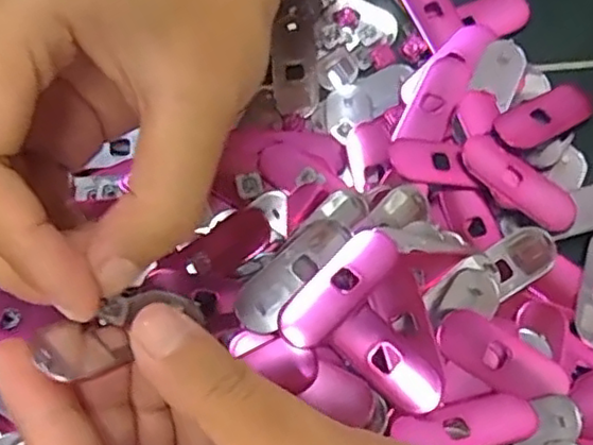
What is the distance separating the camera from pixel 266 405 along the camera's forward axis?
14.3cm

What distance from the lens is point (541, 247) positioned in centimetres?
25.2

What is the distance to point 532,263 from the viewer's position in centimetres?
25.1

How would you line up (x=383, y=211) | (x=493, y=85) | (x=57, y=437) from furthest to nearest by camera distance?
(x=493, y=85), (x=383, y=211), (x=57, y=437)

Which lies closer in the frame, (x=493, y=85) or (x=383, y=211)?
(x=383, y=211)

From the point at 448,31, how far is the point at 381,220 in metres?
0.103

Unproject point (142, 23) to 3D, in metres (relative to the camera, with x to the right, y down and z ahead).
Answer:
(-0.036, -0.045, 0.161)

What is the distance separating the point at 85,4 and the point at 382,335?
136 mm

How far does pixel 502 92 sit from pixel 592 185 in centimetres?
5.4

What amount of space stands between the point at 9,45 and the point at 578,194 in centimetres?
21.4

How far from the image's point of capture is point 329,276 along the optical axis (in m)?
0.230

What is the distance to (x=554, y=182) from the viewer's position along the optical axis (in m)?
0.275

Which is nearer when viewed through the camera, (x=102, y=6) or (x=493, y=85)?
(x=102, y=6)

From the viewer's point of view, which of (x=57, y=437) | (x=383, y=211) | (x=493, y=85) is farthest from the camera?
(x=493, y=85)

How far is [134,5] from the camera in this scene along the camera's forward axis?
0.523ft

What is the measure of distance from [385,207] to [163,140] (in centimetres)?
10.7

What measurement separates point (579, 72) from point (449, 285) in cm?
12.4

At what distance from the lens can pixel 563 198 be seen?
26.8 centimetres

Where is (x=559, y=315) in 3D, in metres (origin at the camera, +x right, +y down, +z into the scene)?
(0.096, 0.034, 0.248)

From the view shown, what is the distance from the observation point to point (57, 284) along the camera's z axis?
15.2cm

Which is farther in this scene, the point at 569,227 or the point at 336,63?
the point at 336,63

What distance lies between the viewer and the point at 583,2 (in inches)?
13.16

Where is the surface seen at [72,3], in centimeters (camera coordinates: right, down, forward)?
(-4.9, -4.7, 15.1)
